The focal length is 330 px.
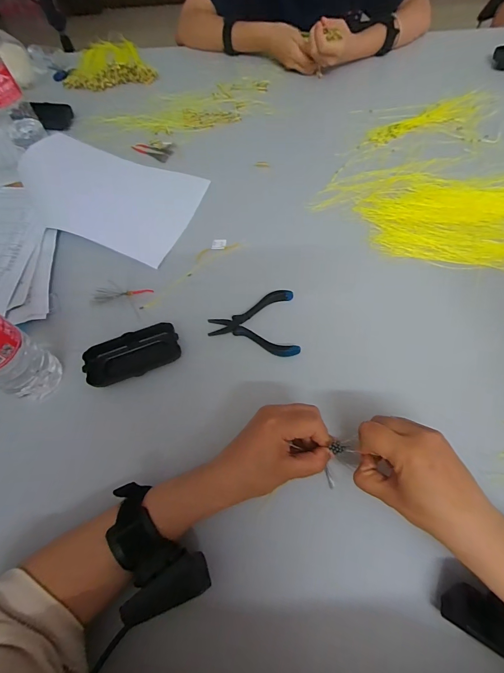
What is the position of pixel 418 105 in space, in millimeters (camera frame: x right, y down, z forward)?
(322, -446, 637)

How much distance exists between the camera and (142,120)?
0.639 m

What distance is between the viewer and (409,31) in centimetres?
72.8

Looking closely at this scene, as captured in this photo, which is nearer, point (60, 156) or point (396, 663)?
point (396, 663)

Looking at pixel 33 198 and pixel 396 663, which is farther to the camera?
pixel 33 198

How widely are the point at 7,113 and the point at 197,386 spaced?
1.949 ft

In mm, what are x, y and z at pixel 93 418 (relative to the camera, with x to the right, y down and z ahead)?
(-182, 94, 377)

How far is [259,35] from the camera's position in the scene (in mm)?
676

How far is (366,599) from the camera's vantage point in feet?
1.050

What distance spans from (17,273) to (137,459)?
30.9 centimetres

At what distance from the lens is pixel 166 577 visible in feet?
0.905

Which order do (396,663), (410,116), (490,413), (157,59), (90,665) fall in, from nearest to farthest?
(90,665) → (396,663) → (490,413) → (410,116) → (157,59)

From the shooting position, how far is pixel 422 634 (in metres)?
0.293

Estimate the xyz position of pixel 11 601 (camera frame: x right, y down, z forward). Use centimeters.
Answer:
(-17.9, 19.7, 24.5)

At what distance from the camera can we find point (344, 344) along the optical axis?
1.361 feet

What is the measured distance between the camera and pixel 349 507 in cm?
35.4

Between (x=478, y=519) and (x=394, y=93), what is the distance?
2.420ft

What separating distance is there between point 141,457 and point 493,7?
57.33 inches

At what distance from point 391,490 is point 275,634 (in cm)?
19.3

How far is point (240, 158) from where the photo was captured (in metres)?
0.588

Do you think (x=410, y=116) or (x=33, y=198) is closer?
(x=33, y=198)

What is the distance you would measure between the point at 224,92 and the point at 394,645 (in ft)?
2.868

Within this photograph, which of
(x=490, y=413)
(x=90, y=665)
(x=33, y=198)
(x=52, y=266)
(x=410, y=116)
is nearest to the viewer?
(x=90, y=665)
